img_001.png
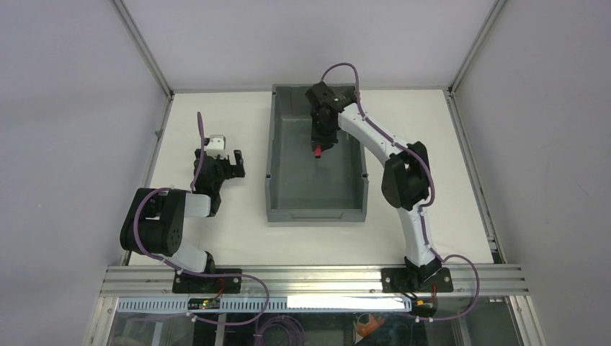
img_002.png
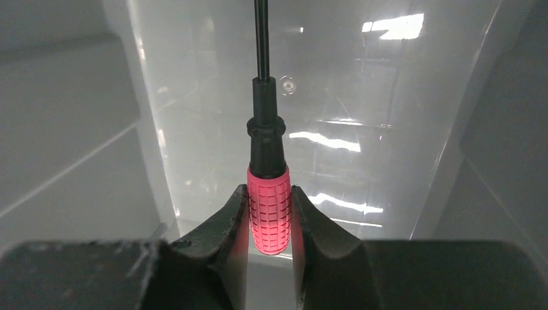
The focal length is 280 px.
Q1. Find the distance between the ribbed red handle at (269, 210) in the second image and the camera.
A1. 131 millimetres

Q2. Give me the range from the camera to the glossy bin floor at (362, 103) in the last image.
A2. 210 millimetres

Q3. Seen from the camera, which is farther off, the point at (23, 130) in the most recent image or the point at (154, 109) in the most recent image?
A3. The point at (154, 109) in the most recent image

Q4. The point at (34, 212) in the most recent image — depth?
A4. 157 millimetres

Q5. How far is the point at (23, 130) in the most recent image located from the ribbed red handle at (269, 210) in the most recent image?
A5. 136 millimetres

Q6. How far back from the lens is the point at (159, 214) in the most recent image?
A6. 286 millimetres

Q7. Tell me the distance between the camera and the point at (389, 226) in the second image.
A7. 266 millimetres

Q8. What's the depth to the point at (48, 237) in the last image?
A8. 167 millimetres

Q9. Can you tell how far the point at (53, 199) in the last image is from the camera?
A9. 167 millimetres

